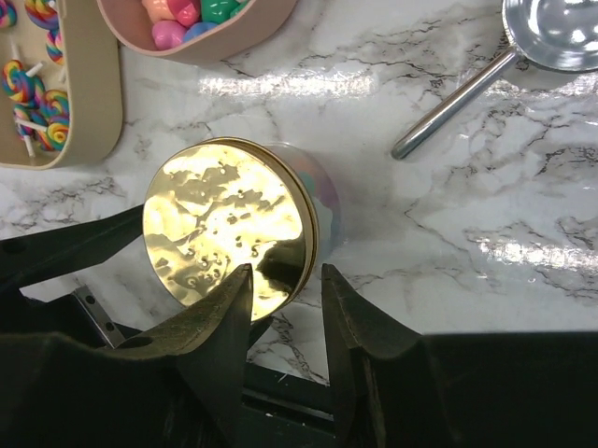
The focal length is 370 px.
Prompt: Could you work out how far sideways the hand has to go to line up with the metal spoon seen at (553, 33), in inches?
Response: right 4.2 inches

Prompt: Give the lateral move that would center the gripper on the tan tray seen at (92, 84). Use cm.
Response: left 11.5 centimetres

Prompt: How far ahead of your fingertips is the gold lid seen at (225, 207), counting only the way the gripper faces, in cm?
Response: 2.6 centimetres

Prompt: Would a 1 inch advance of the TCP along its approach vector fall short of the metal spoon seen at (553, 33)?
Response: yes

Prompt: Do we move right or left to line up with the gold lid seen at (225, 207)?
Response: left

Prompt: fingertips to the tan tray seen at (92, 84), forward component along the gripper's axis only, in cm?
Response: 11.9 centimetres

